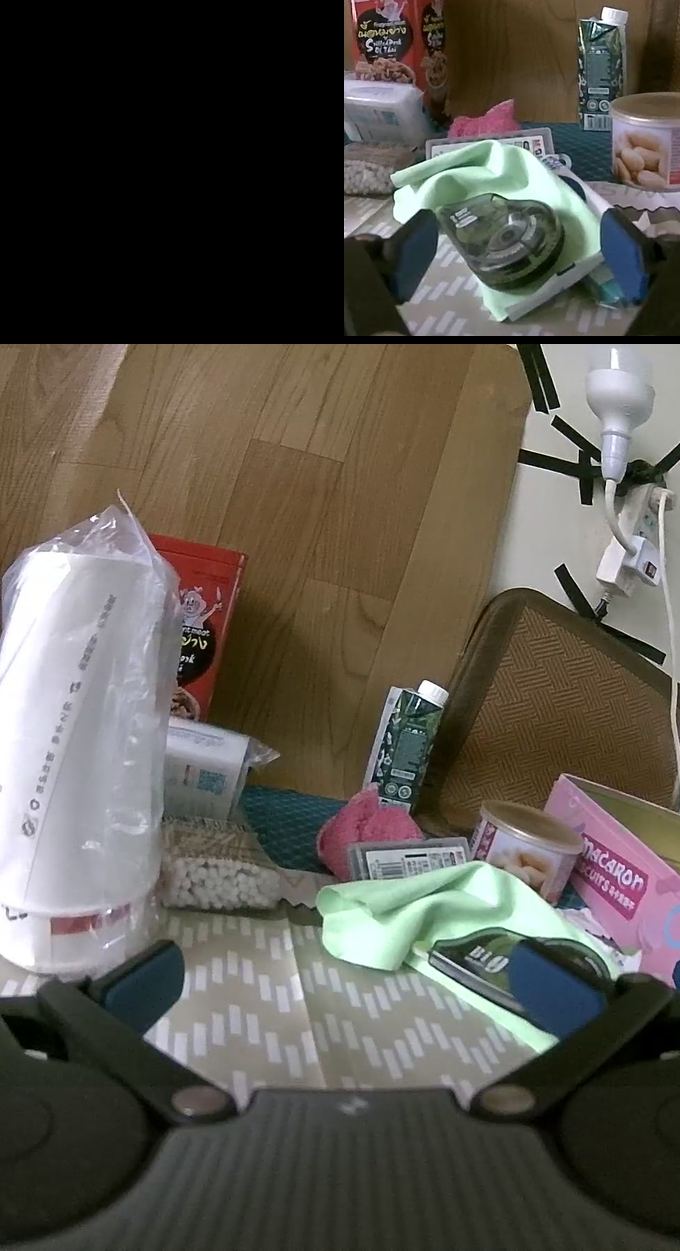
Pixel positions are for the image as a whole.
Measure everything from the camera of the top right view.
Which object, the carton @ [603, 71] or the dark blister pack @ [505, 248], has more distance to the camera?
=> the carton
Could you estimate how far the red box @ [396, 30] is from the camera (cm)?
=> around 45.2 cm
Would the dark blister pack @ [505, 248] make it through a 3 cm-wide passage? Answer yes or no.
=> no
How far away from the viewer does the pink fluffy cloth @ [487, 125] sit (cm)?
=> around 32.6 cm
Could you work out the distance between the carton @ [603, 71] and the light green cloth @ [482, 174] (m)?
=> around 0.241 m
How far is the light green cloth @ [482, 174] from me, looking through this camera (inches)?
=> around 10.0 in
